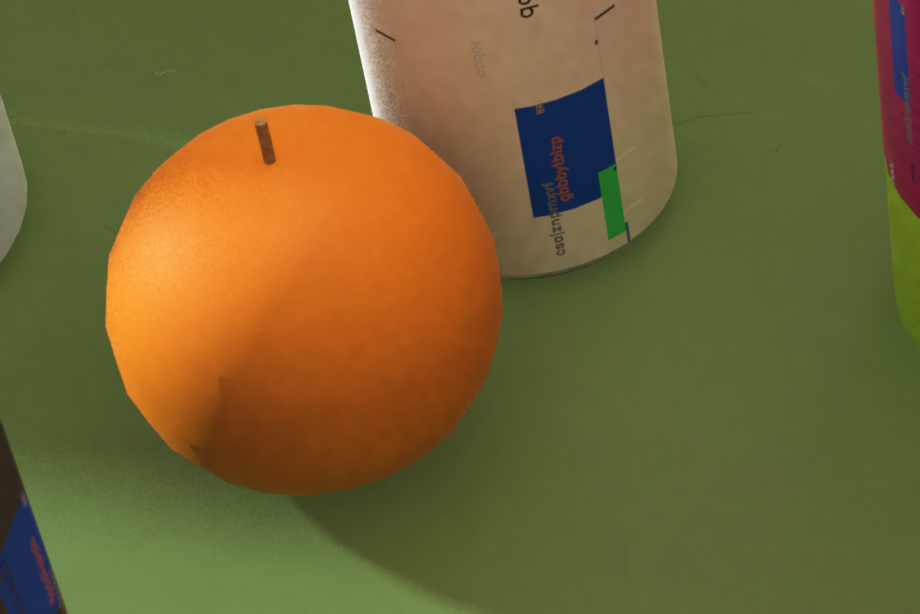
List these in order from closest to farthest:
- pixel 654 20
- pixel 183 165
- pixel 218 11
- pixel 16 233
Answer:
pixel 183 165
pixel 654 20
pixel 16 233
pixel 218 11

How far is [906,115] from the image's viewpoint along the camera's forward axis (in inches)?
24.36

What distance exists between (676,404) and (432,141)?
77 mm

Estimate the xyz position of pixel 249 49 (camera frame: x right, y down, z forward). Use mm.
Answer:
(-52, -64, 777)

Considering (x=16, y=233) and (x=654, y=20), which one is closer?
(x=654, y=20)

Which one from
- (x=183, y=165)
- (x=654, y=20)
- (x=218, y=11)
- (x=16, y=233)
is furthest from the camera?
(x=218, y=11)

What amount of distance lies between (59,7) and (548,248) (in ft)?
0.591

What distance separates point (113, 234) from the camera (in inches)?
28.80

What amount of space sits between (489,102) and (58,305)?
0.398 feet

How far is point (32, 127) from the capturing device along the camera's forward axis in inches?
30.17

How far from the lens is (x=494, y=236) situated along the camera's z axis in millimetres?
686

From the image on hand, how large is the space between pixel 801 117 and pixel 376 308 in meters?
0.157

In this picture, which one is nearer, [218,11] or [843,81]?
[843,81]

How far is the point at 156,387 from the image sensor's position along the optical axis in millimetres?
623

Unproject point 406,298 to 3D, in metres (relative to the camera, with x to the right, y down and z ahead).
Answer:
(-0.011, -0.002, 0.612)

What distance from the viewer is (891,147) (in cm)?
63.6

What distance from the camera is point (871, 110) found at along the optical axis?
0.724m

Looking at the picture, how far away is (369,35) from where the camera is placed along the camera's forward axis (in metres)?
0.666

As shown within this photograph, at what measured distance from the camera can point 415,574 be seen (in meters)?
0.637

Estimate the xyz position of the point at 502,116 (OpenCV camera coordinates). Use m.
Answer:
(0.009, -0.040, 0.661)

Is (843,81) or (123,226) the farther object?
(843,81)

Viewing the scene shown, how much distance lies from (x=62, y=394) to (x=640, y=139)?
14.0cm

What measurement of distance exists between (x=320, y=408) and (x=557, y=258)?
0.316 ft
